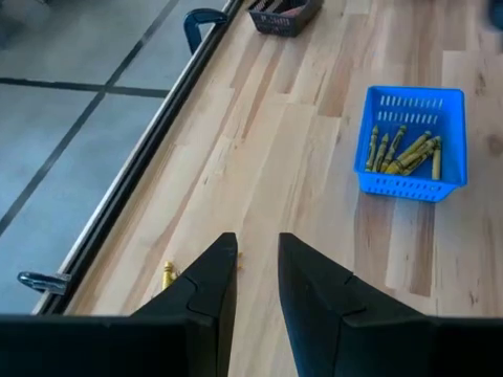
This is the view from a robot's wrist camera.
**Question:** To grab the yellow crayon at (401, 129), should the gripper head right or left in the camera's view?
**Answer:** right

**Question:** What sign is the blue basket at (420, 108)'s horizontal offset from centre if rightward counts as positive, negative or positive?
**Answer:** positive

